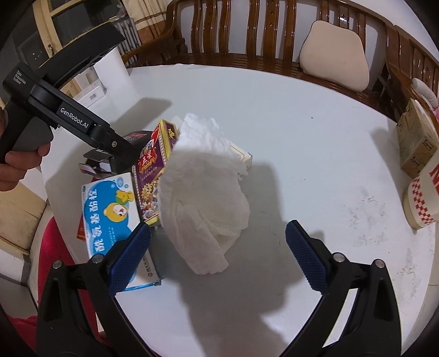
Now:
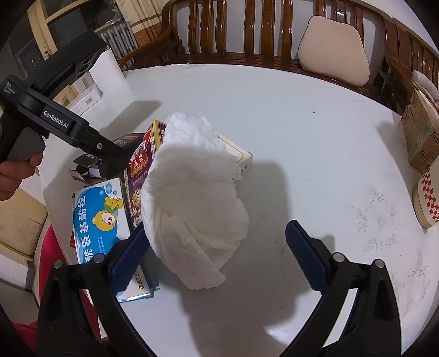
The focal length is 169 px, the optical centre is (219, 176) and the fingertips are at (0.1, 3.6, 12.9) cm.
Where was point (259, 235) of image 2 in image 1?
[257, 226]
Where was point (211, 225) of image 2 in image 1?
[217, 214]
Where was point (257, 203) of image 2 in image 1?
[255, 199]
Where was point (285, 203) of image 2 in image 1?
[279, 201]
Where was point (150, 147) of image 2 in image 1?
[159, 145]
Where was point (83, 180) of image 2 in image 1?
[95, 174]
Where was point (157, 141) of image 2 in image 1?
[165, 139]
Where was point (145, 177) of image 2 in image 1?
[155, 172]
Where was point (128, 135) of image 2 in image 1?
[136, 132]
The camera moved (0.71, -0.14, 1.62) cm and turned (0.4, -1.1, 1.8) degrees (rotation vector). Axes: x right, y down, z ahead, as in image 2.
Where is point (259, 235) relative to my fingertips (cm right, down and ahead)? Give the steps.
In image 1: (257, 226)
Lens distortion: small
Without the rotation = (257, 226) rotated by (-0.4, 1.1, -1.8) degrees = (262, 226)
Parallax in y = 226 - 235 = -9 px, too small to triangulate
Estimated depth ≈ 12.9 cm
Right of the camera ≈ 3.2 cm
Down from the camera ≈ 4.8 cm
From the fingertips = (right, down, depth) - fingertips = (3.2, 4.8, 12.9) - (0.1, 3.6, 12.9) = (3.1, 1.2, 0.0) cm
Is that point where the fingertips would close? maybe
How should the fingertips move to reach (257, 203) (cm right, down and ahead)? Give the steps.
In image 1: (255, 199)
Lens distortion: small
Without the rotation = (255, 199) rotated by (-0.4, 1.1, -1.8) degrees = (259, 199)
Parallax in y = 199 - 203 = -4 px, too small to triangulate
Estimated depth ≈ 14.5 cm
Right of the camera = (x - centre x) · depth / focal length = (257 - 219) · 14.5 / 169 = 3.3 cm
Down from the camera = (y - centre y) · depth / focal length = (203 - 176) · 14.5 / 169 = 2.3 cm
From the fingertips = (right, down, depth) - fingertips = (3.3, 2.3, 14.5) - (0.1, 3.6, 12.9) = (3.2, -1.3, 1.6) cm
Is that point where the fingertips would close? no
